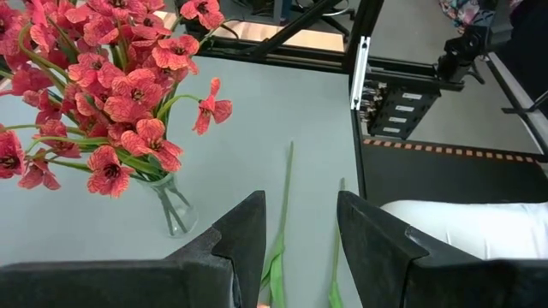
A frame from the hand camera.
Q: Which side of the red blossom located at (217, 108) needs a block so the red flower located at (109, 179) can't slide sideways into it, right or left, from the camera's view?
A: left
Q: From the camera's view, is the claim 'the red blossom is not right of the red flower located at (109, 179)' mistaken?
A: yes
